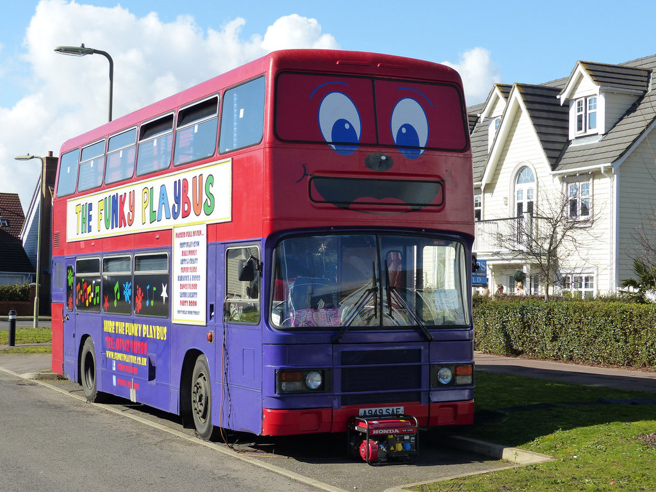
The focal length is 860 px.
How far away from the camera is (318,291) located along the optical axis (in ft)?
29.8

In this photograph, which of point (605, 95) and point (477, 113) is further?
point (477, 113)

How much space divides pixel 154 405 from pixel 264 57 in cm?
550

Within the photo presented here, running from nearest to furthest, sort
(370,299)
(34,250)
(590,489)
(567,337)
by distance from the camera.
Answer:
(590,489)
(370,299)
(567,337)
(34,250)

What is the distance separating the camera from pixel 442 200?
9.87 m

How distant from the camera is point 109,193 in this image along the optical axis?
14.1 metres

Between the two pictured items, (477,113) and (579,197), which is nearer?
(579,197)

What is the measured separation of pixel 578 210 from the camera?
2944 centimetres

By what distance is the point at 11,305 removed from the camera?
52688 millimetres

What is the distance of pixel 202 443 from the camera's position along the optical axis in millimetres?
10555

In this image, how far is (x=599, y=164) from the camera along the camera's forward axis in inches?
1104

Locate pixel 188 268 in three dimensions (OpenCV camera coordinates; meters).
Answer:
(-1.80, 0.29, 11.08)

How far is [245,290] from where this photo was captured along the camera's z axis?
9539 millimetres

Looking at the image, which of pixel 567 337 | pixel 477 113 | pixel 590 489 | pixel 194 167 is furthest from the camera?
pixel 477 113

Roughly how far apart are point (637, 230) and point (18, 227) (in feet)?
170

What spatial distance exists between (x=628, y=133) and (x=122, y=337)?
20271 millimetres

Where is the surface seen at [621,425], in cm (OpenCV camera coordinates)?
(349, 213, 1026)

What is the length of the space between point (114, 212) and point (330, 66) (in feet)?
18.6

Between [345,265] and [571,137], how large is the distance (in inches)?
939

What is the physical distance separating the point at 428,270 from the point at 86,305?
783cm

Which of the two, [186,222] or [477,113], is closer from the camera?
[186,222]

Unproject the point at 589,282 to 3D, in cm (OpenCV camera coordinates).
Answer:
(887, 123, 2919)

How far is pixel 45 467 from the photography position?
29.5 feet
